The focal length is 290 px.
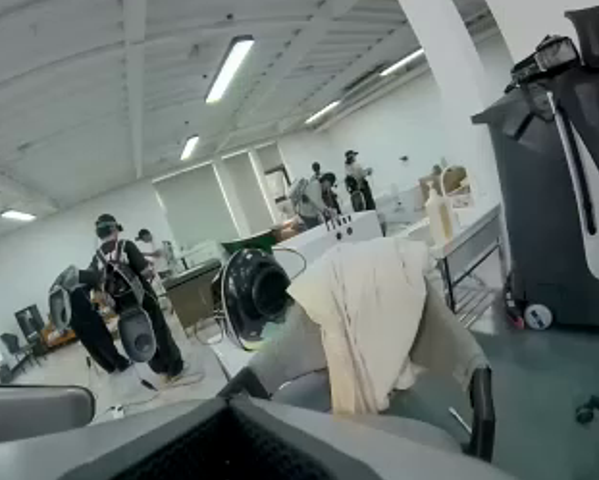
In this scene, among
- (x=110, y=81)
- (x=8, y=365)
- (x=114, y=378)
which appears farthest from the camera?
(x=8, y=365)

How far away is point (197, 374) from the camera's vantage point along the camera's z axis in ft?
7.84

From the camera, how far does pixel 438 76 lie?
1.66 meters

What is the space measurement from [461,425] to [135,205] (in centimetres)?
545.8

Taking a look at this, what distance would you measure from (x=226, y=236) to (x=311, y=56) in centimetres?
331.4

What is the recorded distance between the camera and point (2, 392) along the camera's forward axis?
8.0 centimetres

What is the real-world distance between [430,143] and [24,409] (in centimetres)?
603.9

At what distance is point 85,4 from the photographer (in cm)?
123.1

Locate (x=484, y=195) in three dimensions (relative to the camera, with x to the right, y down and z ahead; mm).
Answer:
(1125, -270, 1692)

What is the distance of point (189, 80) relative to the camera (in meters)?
2.96

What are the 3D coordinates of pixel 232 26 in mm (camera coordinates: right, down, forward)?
(-504, -1901, 2211)

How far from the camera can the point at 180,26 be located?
199.0 cm

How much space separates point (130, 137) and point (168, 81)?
1.35 meters

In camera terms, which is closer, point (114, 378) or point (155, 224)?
point (114, 378)

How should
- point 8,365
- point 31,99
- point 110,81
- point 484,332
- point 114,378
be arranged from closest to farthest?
point 484,332
point 31,99
point 110,81
point 114,378
point 8,365

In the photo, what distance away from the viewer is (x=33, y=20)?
42.01 inches

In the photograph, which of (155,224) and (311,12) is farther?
(155,224)

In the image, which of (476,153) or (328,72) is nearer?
(476,153)

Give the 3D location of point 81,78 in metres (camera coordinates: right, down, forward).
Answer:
(-1.802, -1.469, 1.893)

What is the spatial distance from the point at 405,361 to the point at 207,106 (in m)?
4.36

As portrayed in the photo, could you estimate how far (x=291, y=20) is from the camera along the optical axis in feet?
8.60

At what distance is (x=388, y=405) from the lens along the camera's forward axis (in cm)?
67.7

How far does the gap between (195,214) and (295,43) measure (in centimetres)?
332.0
